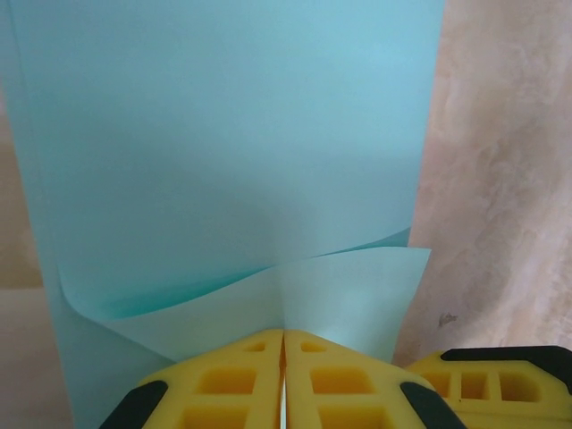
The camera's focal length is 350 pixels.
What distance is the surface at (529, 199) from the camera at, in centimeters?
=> Approximately 16.5 centimeters.
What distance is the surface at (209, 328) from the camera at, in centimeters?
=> Approximately 8.0 centimeters.
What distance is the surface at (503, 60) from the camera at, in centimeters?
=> Approximately 12.1 centimeters.
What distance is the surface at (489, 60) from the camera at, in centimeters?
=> Approximately 11.6 centimeters.
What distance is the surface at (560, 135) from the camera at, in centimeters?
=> Approximately 16.6 centimeters.
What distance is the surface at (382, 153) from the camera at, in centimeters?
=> Approximately 9.8 centimeters.
